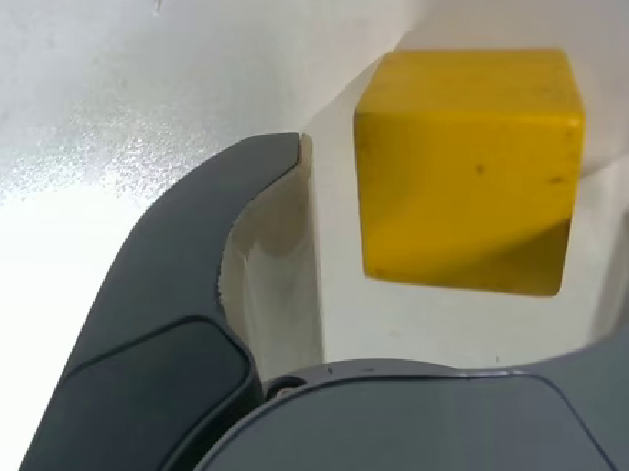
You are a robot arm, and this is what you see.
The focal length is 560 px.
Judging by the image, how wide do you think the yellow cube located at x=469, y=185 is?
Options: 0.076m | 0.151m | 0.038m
0.038m
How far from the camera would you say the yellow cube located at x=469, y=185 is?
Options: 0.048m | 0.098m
0.098m
